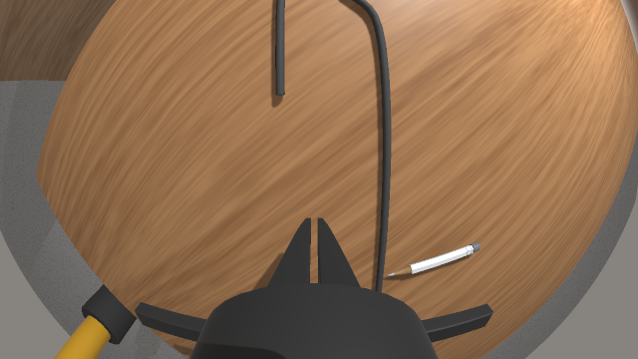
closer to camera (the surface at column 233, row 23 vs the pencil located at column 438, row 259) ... the surface at column 233, row 23
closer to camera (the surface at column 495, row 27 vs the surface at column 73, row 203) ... the surface at column 495, row 27
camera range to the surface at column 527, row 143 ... 16 centimetres
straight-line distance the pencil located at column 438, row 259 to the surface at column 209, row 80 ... 24 centimetres
